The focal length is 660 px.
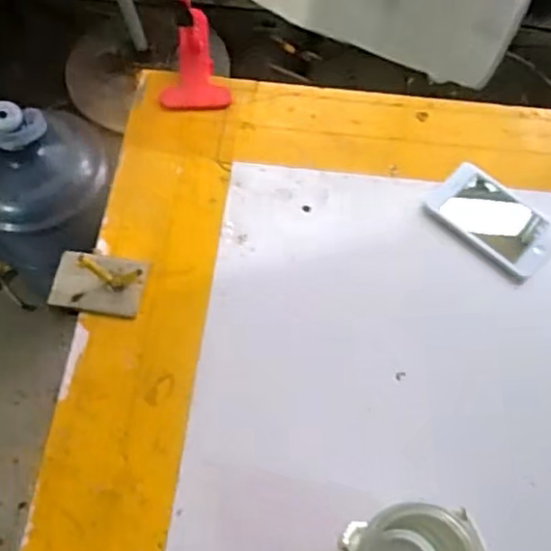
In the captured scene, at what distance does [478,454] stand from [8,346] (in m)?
1.050

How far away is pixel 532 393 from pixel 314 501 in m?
0.214

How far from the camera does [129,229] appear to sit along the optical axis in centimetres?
63.3

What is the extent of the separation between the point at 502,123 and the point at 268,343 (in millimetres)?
344

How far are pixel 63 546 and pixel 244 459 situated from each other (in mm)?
152

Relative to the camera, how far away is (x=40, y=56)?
1.580 metres

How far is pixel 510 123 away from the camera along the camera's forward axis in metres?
0.685

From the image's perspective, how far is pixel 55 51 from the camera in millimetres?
1583

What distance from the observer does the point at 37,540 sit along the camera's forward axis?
0.505 meters

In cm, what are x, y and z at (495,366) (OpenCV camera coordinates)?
(19.7, 8.1, 57.5)

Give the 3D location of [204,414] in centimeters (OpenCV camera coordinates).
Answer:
(-6.0, 11.8, 55.5)

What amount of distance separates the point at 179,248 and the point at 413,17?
0.467 meters

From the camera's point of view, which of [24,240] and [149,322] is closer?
[149,322]

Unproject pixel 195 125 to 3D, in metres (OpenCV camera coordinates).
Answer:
(-0.082, -0.154, 0.689)

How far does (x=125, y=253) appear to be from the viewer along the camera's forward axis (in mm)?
625

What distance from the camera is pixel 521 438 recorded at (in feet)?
1.792

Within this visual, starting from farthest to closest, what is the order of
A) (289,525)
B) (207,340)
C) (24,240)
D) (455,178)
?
1. (24,240)
2. (455,178)
3. (207,340)
4. (289,525)

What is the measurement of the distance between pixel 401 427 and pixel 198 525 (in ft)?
0.610

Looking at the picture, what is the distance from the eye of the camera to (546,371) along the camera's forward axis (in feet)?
1.873

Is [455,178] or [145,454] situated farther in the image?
[455,178]

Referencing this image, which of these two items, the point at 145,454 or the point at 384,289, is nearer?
the point at 145,454

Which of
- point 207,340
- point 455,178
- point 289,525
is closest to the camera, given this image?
point 289,525

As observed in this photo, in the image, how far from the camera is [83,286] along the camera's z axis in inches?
23.72
